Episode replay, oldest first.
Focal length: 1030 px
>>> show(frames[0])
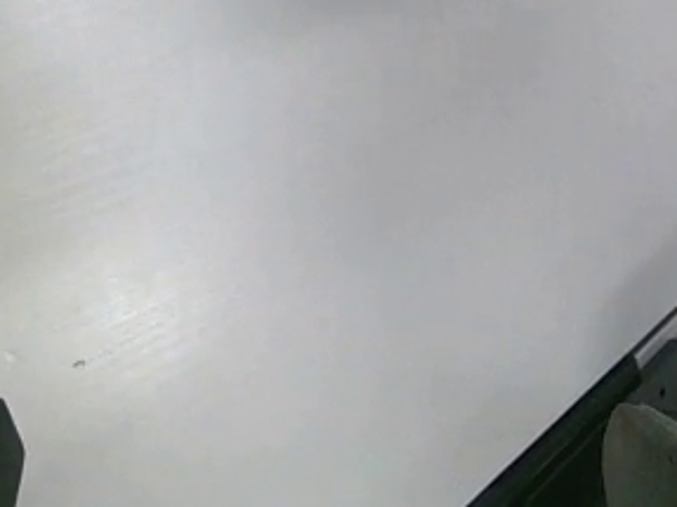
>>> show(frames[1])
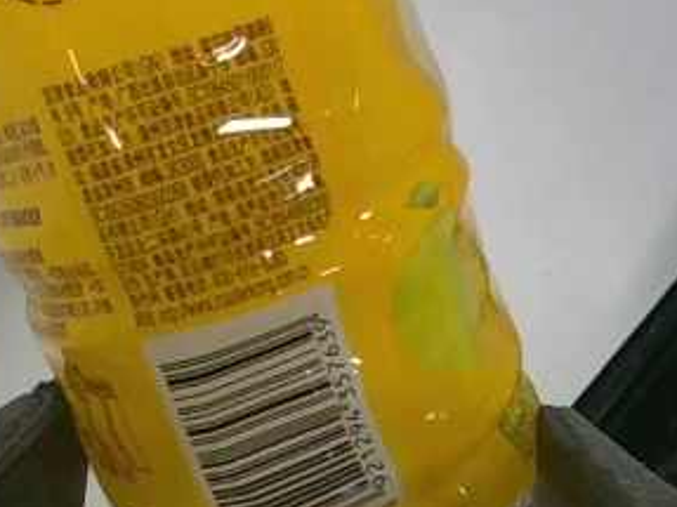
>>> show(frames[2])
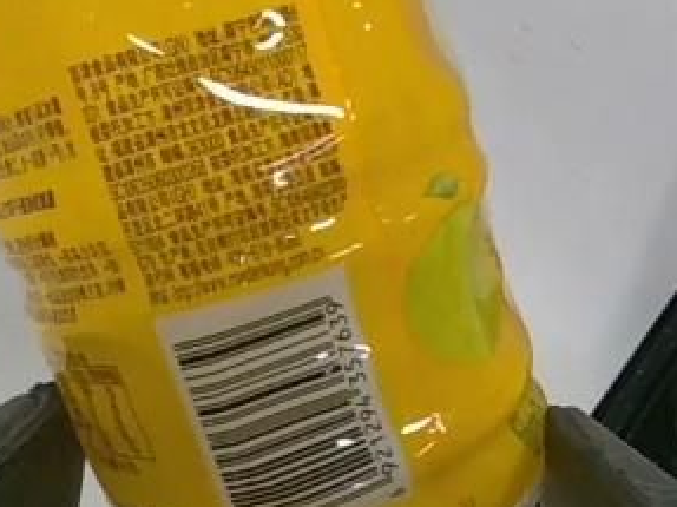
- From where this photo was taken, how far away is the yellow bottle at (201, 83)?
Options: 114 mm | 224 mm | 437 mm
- 114 mm
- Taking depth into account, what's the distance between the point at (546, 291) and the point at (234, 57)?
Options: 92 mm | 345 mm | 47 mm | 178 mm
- 345 mm
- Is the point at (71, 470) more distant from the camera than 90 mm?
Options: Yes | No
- Yes
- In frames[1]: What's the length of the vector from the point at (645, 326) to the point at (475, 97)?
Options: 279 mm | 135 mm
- 135 mm
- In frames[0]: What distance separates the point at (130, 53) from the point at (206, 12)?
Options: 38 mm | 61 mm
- 38 mm
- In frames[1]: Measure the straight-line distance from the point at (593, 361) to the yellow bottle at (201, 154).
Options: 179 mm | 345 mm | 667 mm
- 345 mm
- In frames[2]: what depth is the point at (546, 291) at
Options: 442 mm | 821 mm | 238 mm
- 442 mm
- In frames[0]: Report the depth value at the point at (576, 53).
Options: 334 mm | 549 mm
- 549 mm
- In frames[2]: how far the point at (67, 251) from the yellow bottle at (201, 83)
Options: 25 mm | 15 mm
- 25 mm
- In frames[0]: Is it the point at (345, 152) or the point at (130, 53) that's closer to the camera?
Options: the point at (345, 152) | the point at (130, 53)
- the point at (130, 53)
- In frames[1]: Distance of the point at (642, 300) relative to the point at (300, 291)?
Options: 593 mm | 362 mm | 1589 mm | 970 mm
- 362 mm
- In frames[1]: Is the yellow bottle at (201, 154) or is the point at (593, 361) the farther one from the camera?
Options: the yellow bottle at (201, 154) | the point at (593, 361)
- the point at (593, 361)
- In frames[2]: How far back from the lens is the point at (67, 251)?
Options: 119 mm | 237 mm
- 119 mm
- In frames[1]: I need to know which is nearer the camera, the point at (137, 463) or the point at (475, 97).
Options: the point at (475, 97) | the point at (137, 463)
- the point at (137, 463)
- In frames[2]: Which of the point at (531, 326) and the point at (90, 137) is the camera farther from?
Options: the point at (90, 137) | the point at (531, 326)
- the point at (531, 326)
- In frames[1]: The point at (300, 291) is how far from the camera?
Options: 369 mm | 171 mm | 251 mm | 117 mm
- 117 mm
